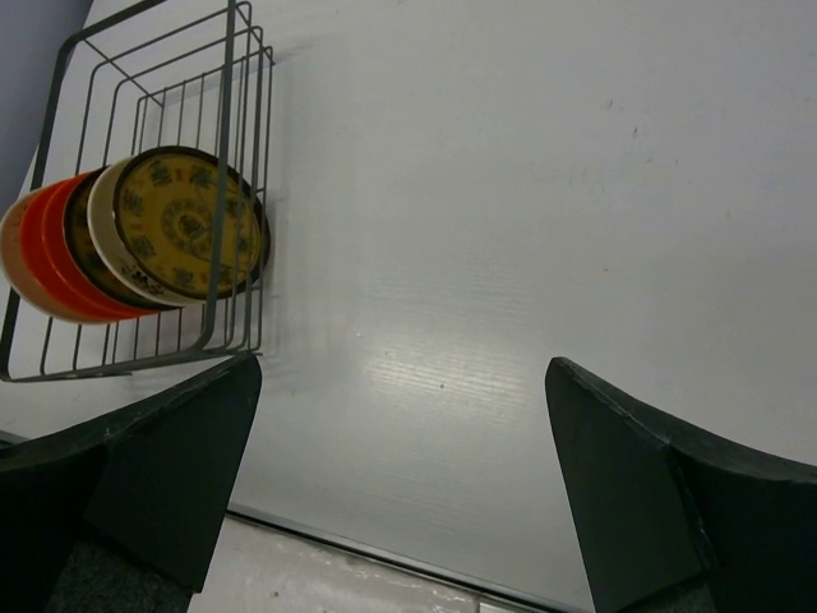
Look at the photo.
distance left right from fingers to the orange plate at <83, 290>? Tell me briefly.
Maybe 28.9 cm left.
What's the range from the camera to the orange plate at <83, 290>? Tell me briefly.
The orange plate at <83, 290> sits about 44.0 cm away.
